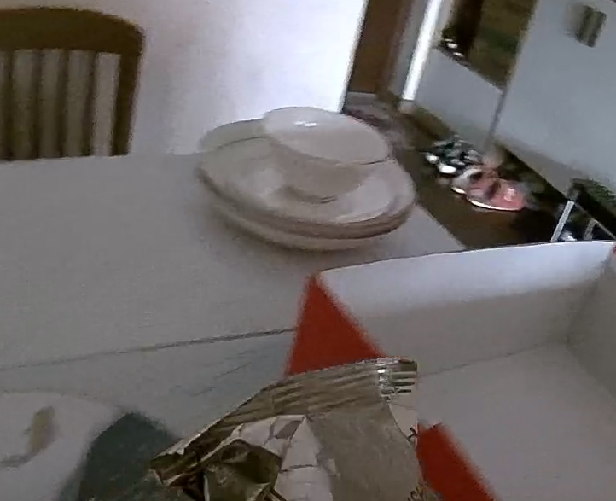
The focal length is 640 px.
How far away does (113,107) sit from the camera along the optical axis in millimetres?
1066

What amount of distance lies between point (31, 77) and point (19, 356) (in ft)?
2.643

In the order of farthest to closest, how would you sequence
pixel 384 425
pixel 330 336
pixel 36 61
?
pixel 36 61 → pixel 330 336 → pixel 384 425

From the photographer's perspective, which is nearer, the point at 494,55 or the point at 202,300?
the point at 202,300

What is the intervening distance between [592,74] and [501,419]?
2.211m

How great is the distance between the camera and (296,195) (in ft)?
1.679

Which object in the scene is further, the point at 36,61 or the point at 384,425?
the point at 36,61

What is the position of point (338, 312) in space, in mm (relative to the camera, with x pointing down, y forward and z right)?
(28, 288, 14)

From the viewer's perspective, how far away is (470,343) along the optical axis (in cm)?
39.8

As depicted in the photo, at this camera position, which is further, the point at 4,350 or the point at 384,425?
the point at 4,350

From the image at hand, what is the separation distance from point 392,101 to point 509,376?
2762mm

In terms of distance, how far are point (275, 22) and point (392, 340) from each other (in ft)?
3.101

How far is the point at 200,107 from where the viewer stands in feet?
3.918

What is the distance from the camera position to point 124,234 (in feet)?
1.606

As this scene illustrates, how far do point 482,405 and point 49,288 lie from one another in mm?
307

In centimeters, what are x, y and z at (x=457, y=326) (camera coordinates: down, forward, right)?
(4.6, 37.9, 9.2)

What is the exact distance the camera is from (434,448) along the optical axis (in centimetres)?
23.7

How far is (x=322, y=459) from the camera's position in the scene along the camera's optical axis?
0.410 ft

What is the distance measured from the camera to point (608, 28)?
2.102 meters

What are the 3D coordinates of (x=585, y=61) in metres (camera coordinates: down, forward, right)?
(-0.775, 2.223, 1.062)

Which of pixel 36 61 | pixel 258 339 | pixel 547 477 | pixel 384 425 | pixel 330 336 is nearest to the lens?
pixel 384 425

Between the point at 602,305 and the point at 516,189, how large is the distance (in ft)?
7.015

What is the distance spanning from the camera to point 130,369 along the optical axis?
36.9cm
